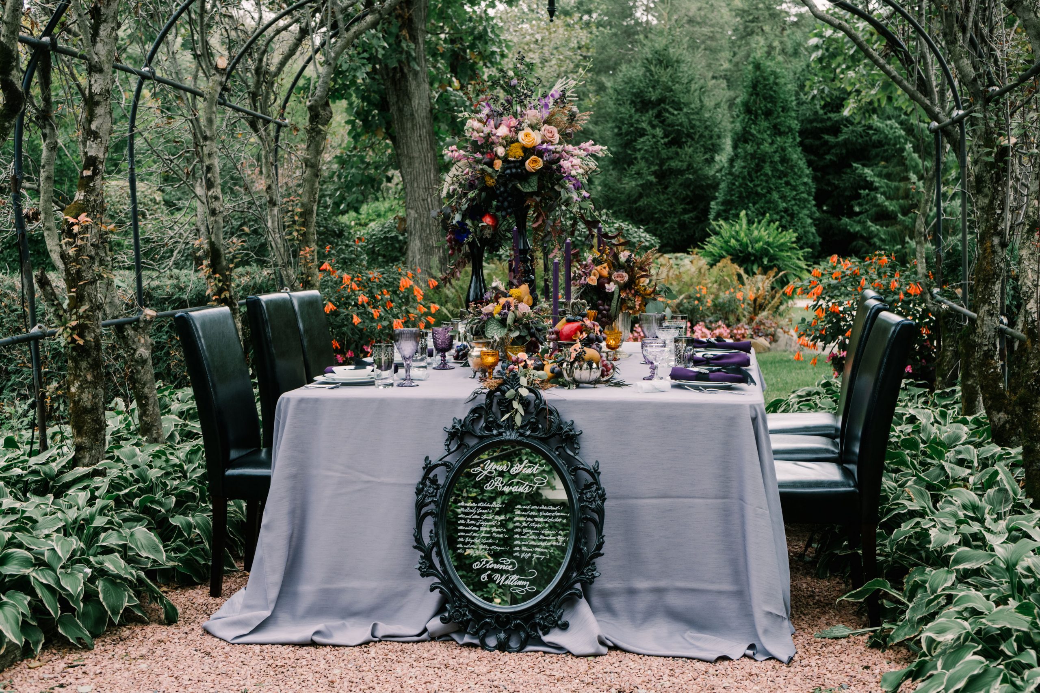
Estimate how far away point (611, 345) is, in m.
3.428
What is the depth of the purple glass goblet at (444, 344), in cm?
334.8
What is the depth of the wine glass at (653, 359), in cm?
292.0
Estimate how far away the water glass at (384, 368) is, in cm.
296.9
